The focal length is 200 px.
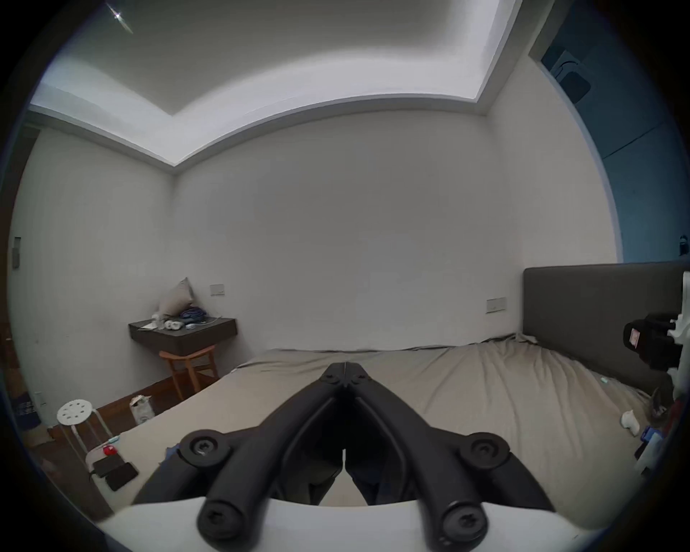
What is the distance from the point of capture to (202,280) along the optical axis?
1.596m

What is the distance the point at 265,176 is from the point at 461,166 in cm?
154.5

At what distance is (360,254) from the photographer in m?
1.362

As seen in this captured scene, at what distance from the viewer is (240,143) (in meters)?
1.523

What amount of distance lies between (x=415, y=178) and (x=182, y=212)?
2249 mm

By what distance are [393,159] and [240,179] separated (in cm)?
128.2

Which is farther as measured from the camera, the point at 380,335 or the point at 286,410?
the point at 380,335

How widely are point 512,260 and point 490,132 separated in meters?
1.108

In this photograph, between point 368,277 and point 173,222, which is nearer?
point 368,277

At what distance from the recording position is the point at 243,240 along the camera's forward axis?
151.1cm

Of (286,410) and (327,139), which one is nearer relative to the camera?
(286,410)

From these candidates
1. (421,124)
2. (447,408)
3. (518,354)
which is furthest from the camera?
(421,124)

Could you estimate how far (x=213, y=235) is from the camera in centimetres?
156.7

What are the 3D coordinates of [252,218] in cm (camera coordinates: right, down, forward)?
(-74.2, -46.7, 149.4)

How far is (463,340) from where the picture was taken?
124.8 centimetres

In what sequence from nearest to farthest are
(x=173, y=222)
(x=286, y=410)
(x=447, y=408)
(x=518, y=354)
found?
(x=286, y=410) → (x=447, y=408) → (x=518, y=354) → (x=173, y=222)

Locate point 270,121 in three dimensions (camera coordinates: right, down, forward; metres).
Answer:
(-0.635, -1.319, 1.331)

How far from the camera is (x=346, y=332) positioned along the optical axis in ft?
4.554

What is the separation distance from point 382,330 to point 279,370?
720mm

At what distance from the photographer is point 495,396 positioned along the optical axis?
597 millimetres

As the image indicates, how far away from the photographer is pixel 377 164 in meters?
1.329

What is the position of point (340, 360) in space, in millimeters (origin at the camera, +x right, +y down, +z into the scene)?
(-28, 531, 1227)

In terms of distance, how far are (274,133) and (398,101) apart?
1.094 meters
